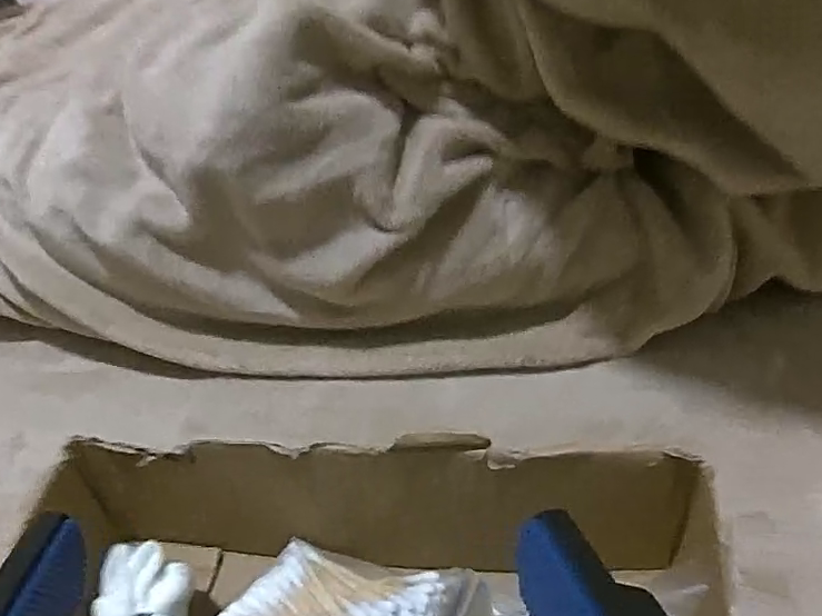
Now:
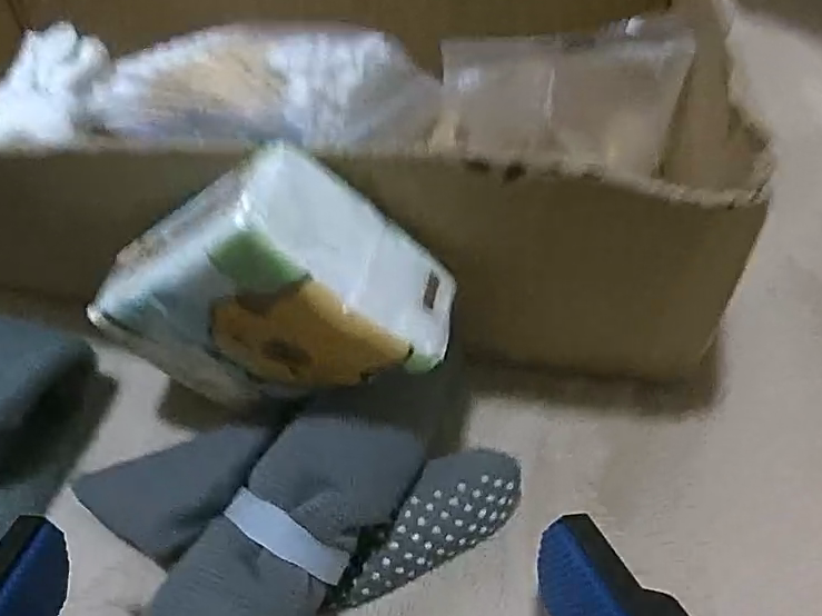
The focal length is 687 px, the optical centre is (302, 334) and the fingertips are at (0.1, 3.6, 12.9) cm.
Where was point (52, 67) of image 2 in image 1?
[145, 587]
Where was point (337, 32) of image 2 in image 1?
[400, 586]
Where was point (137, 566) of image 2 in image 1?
out of view
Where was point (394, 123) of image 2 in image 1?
out of view
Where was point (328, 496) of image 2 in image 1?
out of view
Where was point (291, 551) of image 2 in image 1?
out of view
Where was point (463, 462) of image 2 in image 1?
out of view
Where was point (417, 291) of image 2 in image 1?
out of view
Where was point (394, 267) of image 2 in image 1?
out of view
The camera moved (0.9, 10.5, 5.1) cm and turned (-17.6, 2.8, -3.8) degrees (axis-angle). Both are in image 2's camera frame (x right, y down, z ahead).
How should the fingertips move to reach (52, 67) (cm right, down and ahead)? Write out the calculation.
In image 1: (145, 587)
Lens distortion: too large to triangulate
Depth ≈ 20.8 cm
Right of the camera ≈ -8.4 cm
Down from the camera ≈ -9.0 cm
From the fingertips = (right, down, depth) - fingertips = (-8.4, -9.0, 20.8) - (0.1, 3.6, 12.9) = (-8.5, -12.6, 7.9) cm
Would the fingertips close on that exact spot? no
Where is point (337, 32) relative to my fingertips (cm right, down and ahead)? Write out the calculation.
In image 1: (400, 586)
Lens distortion: too large to triangulate
Depth ≈ 18.9 cm
Right of the camera ≈ 1.0 cm
Down from the camera ≈ -8.9 cm
From the fingertips = (right, down, depth) - fingertips = (1.0, -8.9, 18.9) - (0.1, 3.6, 12.9) = (0.9, -12.5, 6.0) cm
Would the fingertips close on that exact spot? no
